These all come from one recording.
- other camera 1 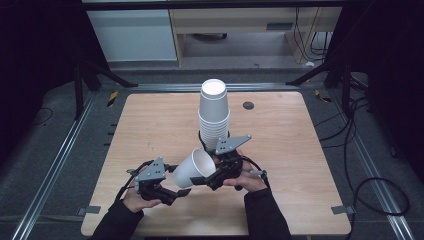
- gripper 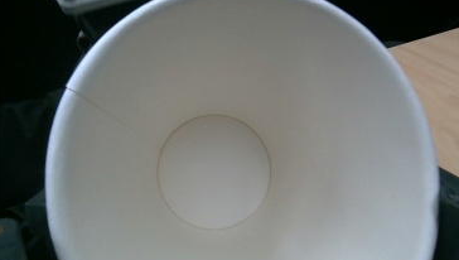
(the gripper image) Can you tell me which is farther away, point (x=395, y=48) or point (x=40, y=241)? point (x=395, y=48)
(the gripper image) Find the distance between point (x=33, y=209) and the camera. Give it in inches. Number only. 2.3
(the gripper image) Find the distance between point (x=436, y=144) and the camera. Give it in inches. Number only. 11.4
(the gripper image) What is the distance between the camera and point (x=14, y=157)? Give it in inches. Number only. 11.6
